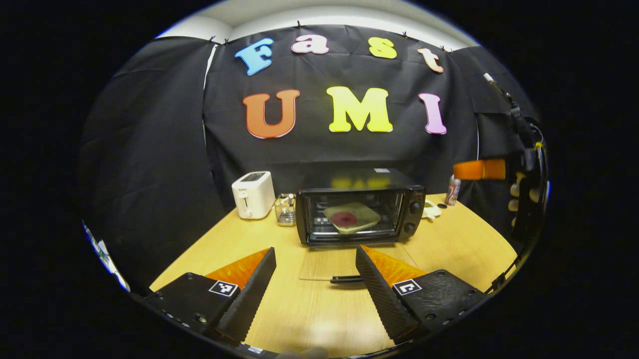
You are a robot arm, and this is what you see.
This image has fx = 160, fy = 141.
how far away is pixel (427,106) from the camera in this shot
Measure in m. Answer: 0.620 m
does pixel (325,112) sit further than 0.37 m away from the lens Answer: Yes
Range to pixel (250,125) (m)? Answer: 0.709 m
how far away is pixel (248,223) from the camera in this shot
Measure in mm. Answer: 513 mm
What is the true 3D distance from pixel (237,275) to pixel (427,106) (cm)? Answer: 101.0 cm
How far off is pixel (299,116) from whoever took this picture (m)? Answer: 0.701 m
